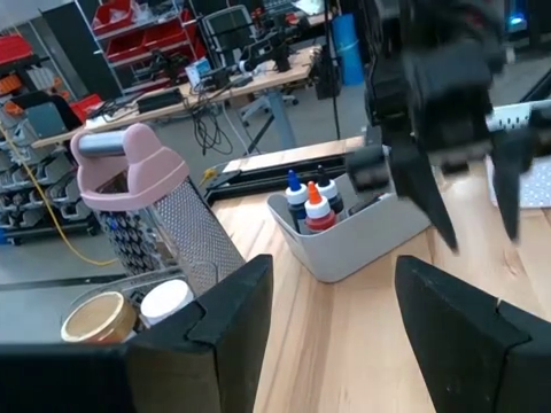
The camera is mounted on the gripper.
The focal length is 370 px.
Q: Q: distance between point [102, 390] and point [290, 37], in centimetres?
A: 222.8 cm.
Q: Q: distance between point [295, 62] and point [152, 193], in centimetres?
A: 192.1 cm.
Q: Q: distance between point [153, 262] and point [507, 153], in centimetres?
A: 35.3 cm.
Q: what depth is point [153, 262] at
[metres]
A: 0.411 m.
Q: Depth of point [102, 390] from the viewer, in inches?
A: 1.4 in.
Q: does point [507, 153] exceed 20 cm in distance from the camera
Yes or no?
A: Yes.
